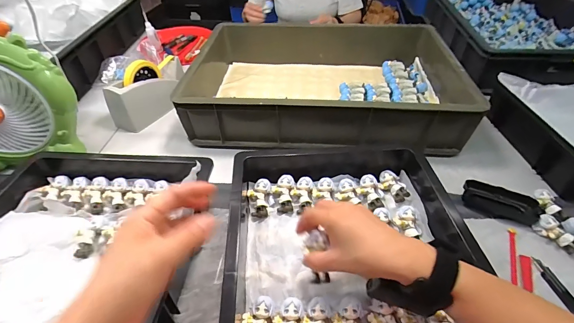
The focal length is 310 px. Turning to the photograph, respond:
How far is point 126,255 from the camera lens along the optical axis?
0.673 feet

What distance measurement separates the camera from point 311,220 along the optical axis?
356 mm

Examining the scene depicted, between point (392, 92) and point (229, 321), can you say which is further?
point (392, 92)

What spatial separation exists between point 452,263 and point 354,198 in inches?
8.46

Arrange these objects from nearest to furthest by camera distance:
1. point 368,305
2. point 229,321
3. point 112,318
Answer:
point 112,318 → point 229,321 → point 368,305

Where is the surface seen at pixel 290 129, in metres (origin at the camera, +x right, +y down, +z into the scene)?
(0.008, -0.069, 0.658)

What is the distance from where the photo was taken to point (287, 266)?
424 millimetres

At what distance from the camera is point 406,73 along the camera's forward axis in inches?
31.57

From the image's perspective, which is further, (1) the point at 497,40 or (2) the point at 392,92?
(1) the point at 497,40

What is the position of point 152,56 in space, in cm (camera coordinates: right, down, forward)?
(-38.8, -30.2, 88.1)

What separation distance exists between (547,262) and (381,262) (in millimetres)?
343

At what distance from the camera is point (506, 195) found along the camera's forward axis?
52.0 centimetres

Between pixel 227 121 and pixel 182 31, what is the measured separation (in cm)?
62.1

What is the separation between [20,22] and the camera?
0.87m

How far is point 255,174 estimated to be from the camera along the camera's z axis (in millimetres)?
542

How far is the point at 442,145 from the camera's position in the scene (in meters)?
0.62

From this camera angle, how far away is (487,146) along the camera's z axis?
62.8 centimetres

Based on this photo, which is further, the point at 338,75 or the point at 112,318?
the point at 338,75

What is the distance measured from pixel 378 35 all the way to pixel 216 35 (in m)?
0.44

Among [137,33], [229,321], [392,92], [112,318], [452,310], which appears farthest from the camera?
[137,33]

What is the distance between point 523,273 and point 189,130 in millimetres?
620

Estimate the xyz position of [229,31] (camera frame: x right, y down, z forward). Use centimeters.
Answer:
(-16.0, -36.3, 85.1)
